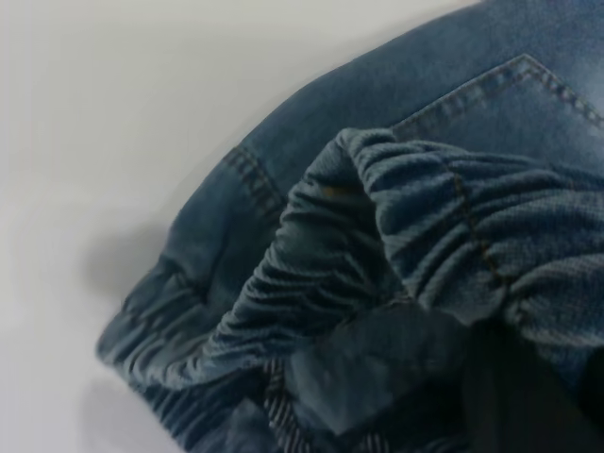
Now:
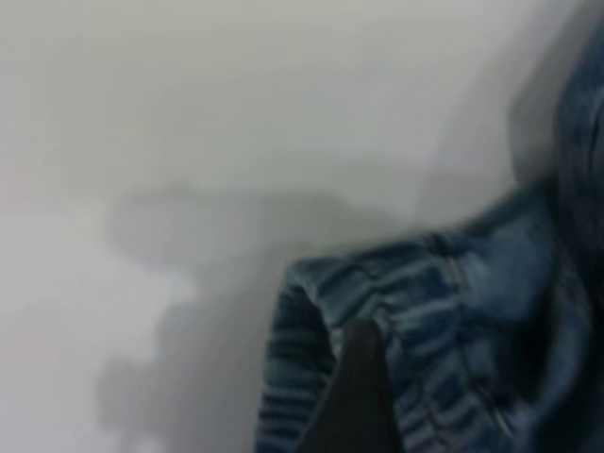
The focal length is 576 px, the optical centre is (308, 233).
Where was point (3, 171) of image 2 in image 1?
out of view
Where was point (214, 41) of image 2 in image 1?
out of view
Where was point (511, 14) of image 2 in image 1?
out of view
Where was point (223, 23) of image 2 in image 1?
out of view
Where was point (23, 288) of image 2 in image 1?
out of view
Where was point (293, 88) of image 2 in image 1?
out of view
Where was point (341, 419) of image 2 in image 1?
on the gripper
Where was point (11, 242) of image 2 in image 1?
out of view
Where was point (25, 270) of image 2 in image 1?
out of view
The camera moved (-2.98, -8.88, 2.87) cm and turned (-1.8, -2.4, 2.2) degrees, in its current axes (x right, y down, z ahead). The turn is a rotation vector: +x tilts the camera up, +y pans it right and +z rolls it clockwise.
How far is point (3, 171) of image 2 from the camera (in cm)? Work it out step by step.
Match in image 1: out of view, so can't triangulate
Estimated depth ≈ 21.1 cm
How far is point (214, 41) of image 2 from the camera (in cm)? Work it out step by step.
Match in image 1: out of view, so can't triangulate
Estimated depth ≈ 23.3 cm
